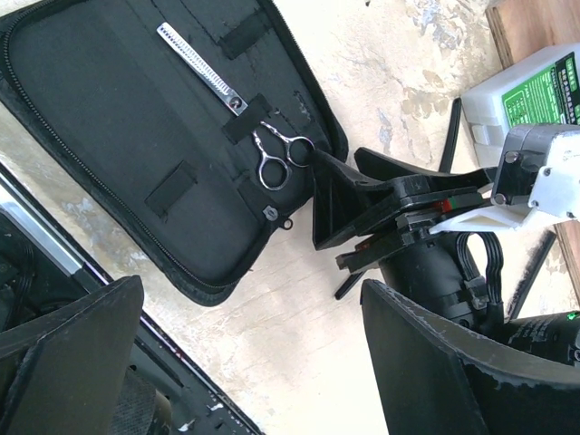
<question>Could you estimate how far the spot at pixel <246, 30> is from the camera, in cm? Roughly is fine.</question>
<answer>28 cm</answer>
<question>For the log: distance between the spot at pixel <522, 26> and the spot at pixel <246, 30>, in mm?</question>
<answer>289 mm</answer>
